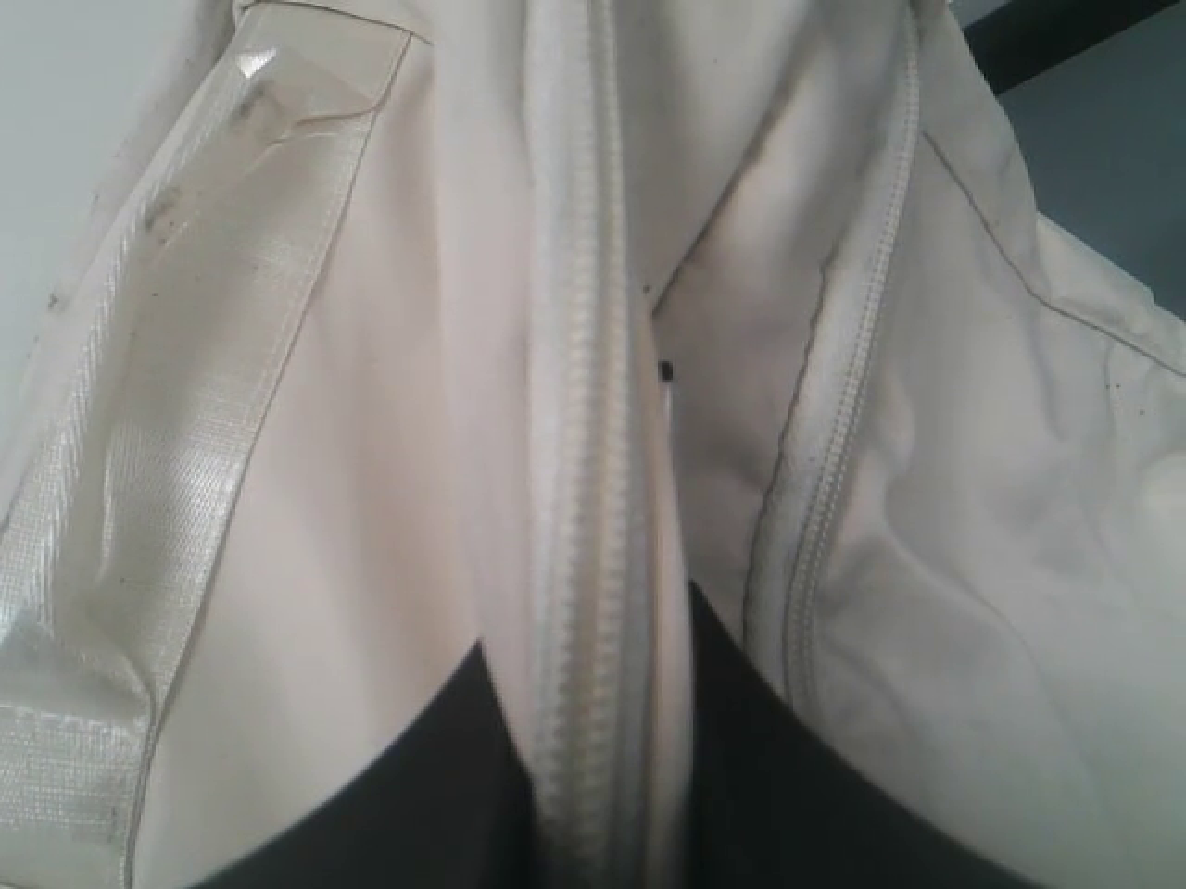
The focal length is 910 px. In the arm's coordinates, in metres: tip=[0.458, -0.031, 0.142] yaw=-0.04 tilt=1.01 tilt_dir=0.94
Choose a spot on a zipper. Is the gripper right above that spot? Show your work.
Zipper: at (595, 465)
Spot straight below the gripper: (306, 701)
Error right in the image: about -0.025 m, after correcting for the viewing angle (in raw pixels, the point is right of the landing spot)
Error up in the image: about 0.012 m
Image right, in the arm's axes = (cos(yaw), sin(yaw)) = (cos(-0.04), sin(-0.04)) = (0.999, -0.040)
Image up, in the arm's axes = (-sin(yaw), cos(yaw)) = (0.040, 0.999)
Move = error right * image right + error up * image up = -0.025 * (0.999, -0.040) + 0.012 * (0.040, 0.999) = (-0.024, 0.013) m
Goal = tip + move = (0.458, -0.031) + (-0.024, 0.013) = (0.434, -0.018) m
Distance to move = sqrt((-0.024)^2 + 0.013^2) = 0.027 m
Lined up (within 0.02 m)? 0.027 >= 0.02, so no
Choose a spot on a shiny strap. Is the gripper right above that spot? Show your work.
Shiny strap: at (165, 465)
Spot straight below the gripper: (306, 701)
Error right in the image: about -0.030 m
Error up in the image: about 0.046 m
Image right, in the arm's axes = (cos(yaw), sin(yaw)) = (cos(-0.04), sin(-0.04)) = (0.999, -0.040)
Image up, in the arm's axes = (-sin(yaw), cos(yaw)) = (0.040, 0.999)
Move = error right * image right + error up * image up = -0.030 * (0.999, -0.040) + 0.046 * (0.040, 0.999) = (-0.028, 0.047) m
Goal = tip + move = (0.458, -0.031) + (-0.028, 0.047) = (0.430, 0.016) m
Distance to move = sqrt((-0.028)^2 + 0.047^2) = 0.055 m
Lined up (within 0.02 m)? 0.055 >= 0.02, so no
